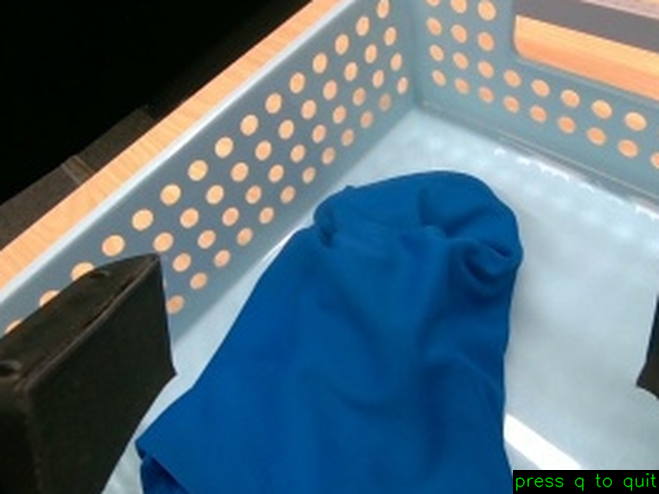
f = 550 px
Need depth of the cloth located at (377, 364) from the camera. 0.178 meters.
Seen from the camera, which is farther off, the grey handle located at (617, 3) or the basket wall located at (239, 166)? The basket wall.
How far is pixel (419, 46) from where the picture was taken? 0.281 meters.
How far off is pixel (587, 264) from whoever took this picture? 0.231 meters.
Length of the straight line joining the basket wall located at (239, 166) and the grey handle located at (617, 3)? 0.164 meters.
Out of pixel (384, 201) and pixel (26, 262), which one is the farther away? Pixel (26, 262).
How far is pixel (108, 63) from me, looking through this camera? 1.261 meters.
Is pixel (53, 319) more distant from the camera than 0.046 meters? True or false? True.
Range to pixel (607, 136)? 0.236 meters.
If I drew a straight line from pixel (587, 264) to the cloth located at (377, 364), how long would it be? 0.114 meters.
